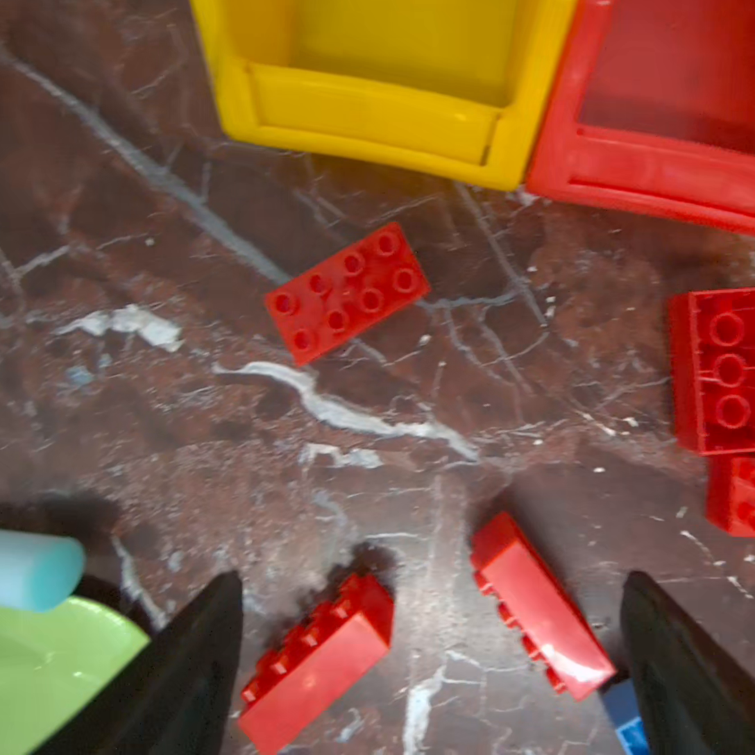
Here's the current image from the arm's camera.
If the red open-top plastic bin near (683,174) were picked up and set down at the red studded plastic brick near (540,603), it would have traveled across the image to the left.
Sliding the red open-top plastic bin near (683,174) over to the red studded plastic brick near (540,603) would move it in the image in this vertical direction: down.
